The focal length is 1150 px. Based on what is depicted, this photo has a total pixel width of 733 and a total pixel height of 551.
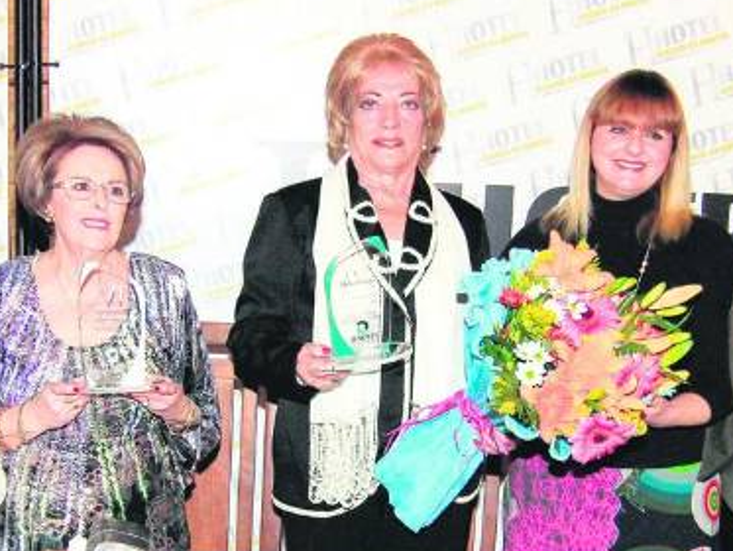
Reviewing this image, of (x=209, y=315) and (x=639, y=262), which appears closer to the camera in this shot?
(x=639, y=262)

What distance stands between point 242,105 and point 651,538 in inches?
68.8

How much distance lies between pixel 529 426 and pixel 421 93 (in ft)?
2.84

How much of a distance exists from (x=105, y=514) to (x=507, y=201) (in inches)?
68.5

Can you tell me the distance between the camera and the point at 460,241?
268cm

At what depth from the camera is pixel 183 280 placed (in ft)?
8.49

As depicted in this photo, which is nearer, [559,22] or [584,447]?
[584,447]

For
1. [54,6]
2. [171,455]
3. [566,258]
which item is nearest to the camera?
[566,258]

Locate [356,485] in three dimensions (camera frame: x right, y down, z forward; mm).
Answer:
(-22, 467, 2560)

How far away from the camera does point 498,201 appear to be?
3.59 meters

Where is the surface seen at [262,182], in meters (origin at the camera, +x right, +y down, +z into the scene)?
(-0.32, -0.28, 3.50)

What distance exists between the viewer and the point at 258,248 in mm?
2592

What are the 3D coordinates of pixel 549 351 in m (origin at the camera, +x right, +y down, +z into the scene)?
(0.31, 0.13, 2.02)

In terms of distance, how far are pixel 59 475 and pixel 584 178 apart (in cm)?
133

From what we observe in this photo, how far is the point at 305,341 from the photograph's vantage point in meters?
2.57

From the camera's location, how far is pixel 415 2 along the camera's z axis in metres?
3.53

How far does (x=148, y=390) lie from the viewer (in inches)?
87.8

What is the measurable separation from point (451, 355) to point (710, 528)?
0.68 metres

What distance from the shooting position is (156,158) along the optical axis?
3442mm

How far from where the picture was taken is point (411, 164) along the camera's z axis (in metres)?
2.67

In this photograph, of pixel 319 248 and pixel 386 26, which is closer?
pixel 319 248

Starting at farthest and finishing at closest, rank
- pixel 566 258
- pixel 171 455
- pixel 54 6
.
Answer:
pixel 54 6 > pixel 171 455 > pixel 566 258

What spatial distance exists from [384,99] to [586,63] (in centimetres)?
125
